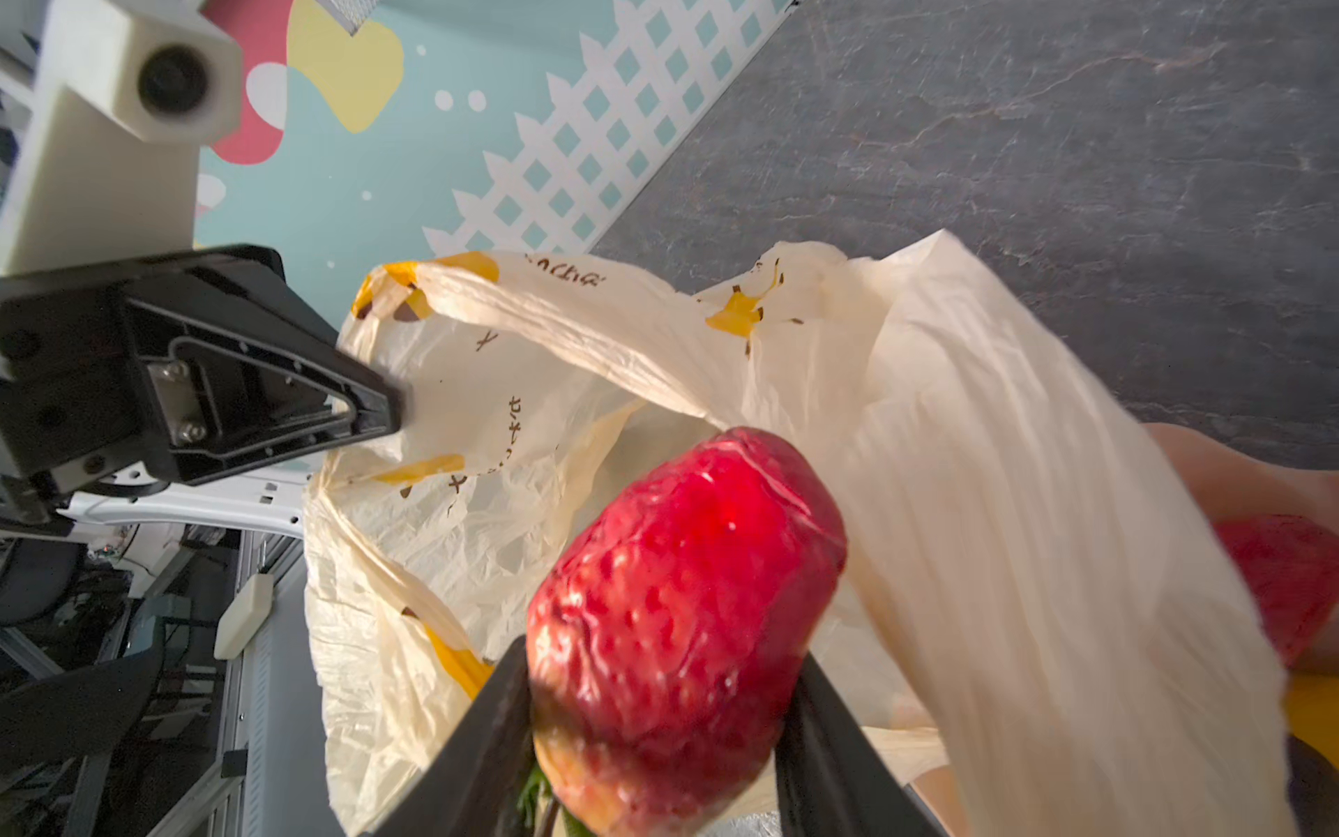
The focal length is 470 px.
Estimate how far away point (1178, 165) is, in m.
0.310
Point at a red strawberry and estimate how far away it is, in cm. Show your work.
Position in the image: (688, 615)
Opposite edges: (544, 581), (797, 678)
Span in the image = √((797 - 544)² + (678 - 581)²) = 271 px
Real span ≈ 4.6 cm
Depth = focal length · real span / span in the image = 470 · 4.6 / 271 = 8.0 cm
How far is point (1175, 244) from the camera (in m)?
0.295
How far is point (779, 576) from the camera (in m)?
0.078
